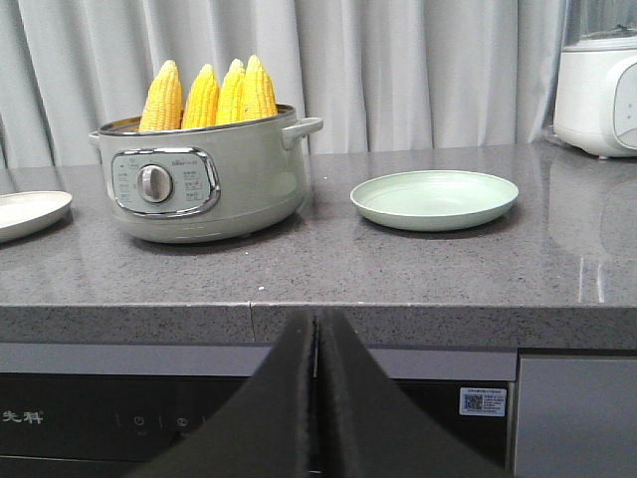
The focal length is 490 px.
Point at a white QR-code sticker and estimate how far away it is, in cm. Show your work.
Pixel: (483, 401)
Edges: (460, 401), (506, 402)
Size in pixels = sqrt((506 - 460)**2 + (402 - 401)**2) = 46 px
Physical size ~ 3.9 cm
Distance = focal length * physical size / size in pixels = 490 * 3.9 / 46 = 41.5 cm
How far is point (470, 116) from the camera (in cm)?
96.8
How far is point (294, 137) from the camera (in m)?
0.564
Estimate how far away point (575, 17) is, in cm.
86.5
